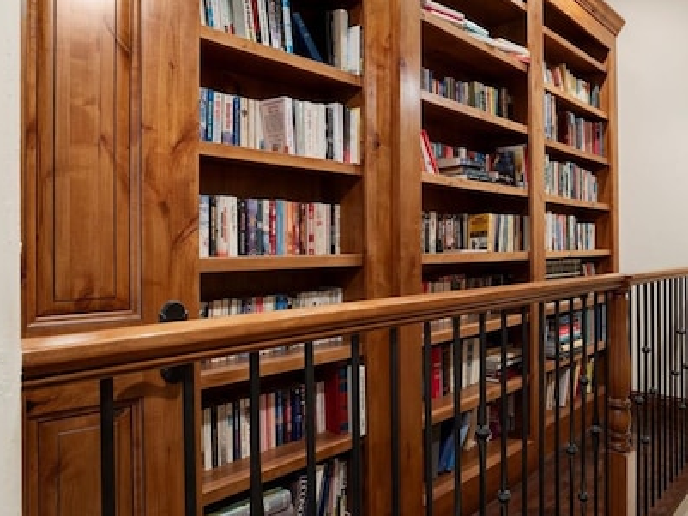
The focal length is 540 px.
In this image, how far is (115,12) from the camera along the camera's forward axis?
1.34 m

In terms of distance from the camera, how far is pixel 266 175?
1880 millimetres

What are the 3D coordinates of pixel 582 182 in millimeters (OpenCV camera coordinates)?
(1524, -481, 3280)

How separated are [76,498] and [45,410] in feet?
0.68

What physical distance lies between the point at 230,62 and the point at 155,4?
348 millimetres

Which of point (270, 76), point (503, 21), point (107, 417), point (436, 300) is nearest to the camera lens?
point (107, 417)

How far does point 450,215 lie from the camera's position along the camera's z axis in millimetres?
2511

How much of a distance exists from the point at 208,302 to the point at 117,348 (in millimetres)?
1054

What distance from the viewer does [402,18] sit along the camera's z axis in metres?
1.91

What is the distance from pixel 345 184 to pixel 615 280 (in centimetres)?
95

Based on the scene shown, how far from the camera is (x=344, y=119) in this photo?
1885mm

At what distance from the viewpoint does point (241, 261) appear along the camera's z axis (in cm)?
159

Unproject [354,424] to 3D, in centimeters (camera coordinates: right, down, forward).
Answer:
(2, 31, 103)

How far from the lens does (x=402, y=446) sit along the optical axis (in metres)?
1.91

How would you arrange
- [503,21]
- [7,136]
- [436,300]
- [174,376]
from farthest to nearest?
[503,21], [174,376], [436,300], [7,136]

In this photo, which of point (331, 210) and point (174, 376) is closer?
point (174, 376)

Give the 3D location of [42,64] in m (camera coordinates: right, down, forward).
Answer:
(-0.62, -0.41, 1.23)

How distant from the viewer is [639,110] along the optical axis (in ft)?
11.5

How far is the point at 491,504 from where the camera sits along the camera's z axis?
2248mm

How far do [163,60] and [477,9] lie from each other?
1.84 m

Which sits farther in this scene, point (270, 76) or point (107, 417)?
point (270, 76)

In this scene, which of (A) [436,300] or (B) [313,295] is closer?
(A) [436,300]

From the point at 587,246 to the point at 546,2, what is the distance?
1510 millimetres
